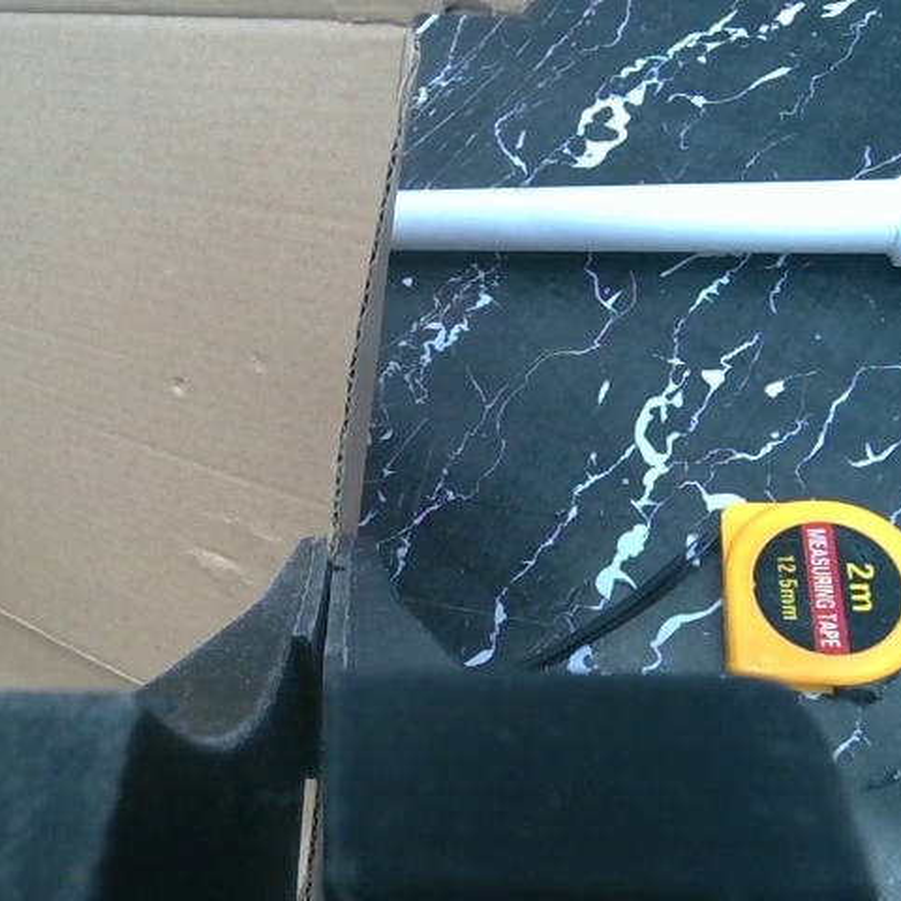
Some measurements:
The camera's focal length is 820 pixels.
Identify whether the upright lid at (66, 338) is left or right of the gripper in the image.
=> left
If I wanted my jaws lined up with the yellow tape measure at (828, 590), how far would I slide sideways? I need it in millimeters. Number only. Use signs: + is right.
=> 142
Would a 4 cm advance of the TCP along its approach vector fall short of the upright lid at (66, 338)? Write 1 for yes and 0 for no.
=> 1
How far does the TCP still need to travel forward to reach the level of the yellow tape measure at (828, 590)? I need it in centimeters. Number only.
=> 3.9
